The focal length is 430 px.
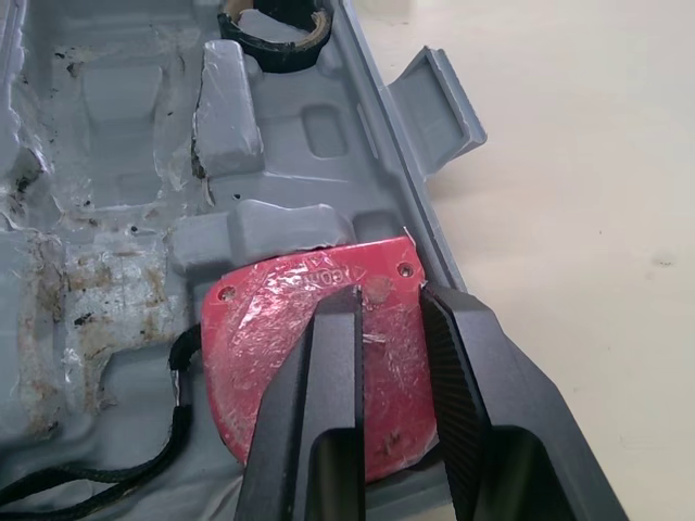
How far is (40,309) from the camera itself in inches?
4.18

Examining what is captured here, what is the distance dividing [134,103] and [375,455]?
14.5cm

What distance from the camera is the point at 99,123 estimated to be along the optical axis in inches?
5.86

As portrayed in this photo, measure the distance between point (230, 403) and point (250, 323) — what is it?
0.02 metres

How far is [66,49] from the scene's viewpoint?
162 mm

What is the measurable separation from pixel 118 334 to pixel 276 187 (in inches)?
2.48

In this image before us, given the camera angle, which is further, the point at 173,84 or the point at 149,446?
the point at 173,84

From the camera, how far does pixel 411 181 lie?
0.442 ft

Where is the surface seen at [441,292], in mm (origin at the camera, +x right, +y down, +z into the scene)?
(21, 7, 96)

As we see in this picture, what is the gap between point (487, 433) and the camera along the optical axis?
0.06 metres

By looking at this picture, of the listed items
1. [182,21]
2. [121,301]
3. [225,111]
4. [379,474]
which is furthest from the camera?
[182,21]

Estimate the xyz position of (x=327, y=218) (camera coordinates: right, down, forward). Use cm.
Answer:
(-0.6, -1.2, 12.4)

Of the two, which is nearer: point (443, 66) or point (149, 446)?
point (149, 446)

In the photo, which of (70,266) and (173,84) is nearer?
(70,266)

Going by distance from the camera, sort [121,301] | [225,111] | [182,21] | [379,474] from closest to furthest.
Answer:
[379,474], [121,301], [225,111], [182,21]

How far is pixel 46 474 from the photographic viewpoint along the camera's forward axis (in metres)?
0.09

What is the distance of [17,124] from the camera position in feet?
0.42

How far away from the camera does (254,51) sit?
0.16 meters

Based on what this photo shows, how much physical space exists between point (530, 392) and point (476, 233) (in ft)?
0.28

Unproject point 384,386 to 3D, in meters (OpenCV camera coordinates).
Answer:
(0.008, 0.027, 0.091)

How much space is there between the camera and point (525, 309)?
0.428 ft
